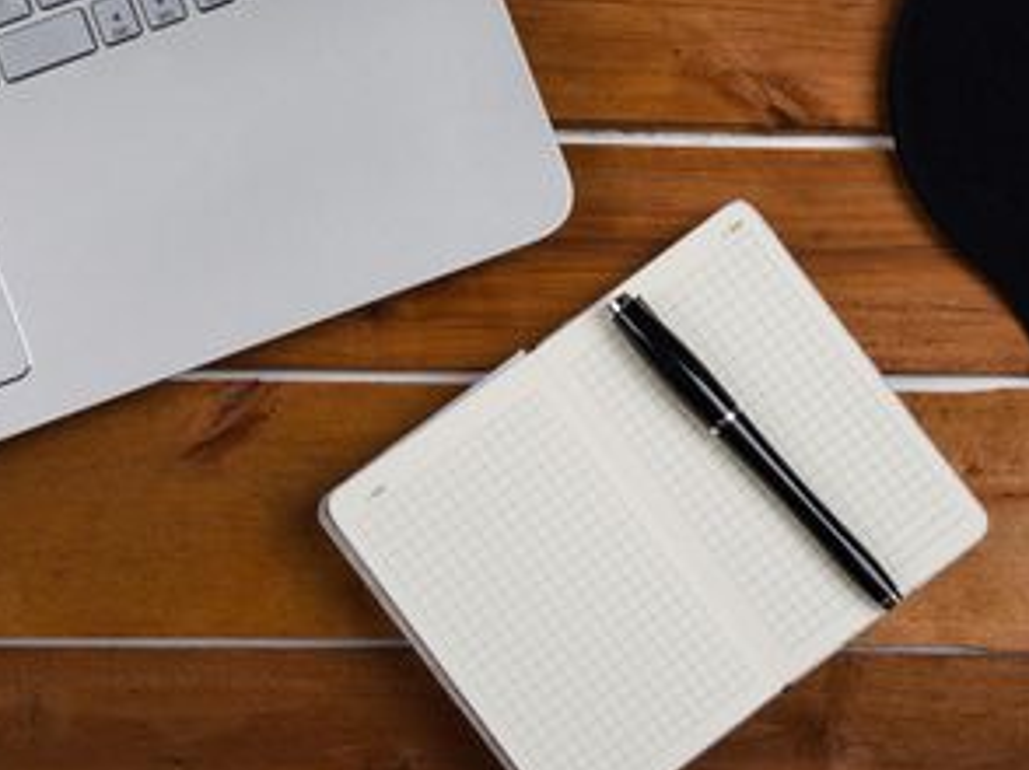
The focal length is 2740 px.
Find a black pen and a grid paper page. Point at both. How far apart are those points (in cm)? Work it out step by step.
Black pen: pixel (747, 442), depth ~ 90.9 cm
Grid paper page: pixel (796, 418), depth ~ 92.1 cm
Offset across the image ~ 1.8 cm
Depth offset = 92.1 - 90.9 = 1.2 cm
Total distance = sqrt(offset across the image**2 + depth offset**2) = sqrt(1.8**2 + 1.2**2) = 2.2 cm
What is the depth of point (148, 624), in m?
0.931
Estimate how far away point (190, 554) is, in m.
0.931
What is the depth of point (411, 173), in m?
0.900
